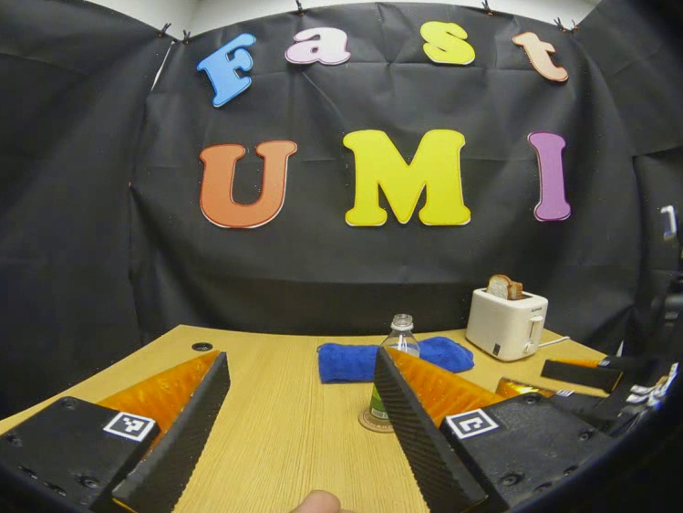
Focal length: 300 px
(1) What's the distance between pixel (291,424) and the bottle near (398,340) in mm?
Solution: The estimated distance from the bottle near (398,340) to pixel (291,424) is 213mm.
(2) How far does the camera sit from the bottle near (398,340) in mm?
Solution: From where the picture was taken, the bottle near (398,340) is about 369mm away.
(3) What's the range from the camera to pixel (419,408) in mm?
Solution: Along the camera's viewing axis, pixel (419,408) is 91mm out.
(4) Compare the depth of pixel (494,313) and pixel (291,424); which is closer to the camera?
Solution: In this photo, of pixel (494,313) and pixel (291,424), the one closer to the camera is pixel (291,424).
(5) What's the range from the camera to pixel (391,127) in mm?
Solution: Pixel (391,127) appears at a camera distance of 694mm.
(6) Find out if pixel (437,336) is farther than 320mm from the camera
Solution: Yes.
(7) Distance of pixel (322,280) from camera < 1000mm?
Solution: Yes.
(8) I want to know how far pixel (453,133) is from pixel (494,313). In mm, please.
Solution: The vector from pixel (453,133) to pixel (494,313) has a length of 519mm.
